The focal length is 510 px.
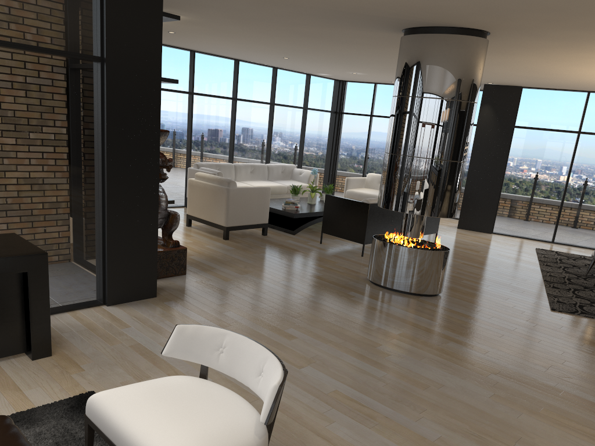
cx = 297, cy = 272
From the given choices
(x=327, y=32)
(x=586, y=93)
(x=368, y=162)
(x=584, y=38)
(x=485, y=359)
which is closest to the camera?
(x=485, y=359)

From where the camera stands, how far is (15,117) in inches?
146

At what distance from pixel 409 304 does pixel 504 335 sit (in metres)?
1.00

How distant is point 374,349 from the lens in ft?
13.7

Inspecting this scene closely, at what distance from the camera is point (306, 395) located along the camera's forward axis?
3.37 metres

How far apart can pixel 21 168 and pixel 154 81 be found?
1.28 metres

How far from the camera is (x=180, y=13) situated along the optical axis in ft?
18.6

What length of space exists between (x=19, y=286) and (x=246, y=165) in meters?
7.05

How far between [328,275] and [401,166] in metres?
1.54

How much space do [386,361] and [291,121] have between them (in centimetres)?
808

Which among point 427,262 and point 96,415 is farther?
point 427,262

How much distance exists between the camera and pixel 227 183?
7229 mm

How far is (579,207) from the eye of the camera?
9.44m

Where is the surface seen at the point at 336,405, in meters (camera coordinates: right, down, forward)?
(0.25, 0.85, 3.29)

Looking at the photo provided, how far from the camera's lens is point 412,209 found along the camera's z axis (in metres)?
5.46

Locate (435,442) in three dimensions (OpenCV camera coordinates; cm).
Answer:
(81, 99, 300)

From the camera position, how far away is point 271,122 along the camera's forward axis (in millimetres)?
10575

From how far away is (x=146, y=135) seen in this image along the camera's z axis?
14.3 ft

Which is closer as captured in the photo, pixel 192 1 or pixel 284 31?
pixel 192 1

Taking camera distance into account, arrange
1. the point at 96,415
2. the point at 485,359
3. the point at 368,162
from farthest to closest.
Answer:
the point at 368,162, the point at 485,359, the point at 96,415

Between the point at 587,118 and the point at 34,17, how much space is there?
8911 millimetres

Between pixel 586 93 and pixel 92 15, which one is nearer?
pixel 92 15

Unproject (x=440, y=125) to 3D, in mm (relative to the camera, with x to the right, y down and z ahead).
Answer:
(1444, -1477, 5173)
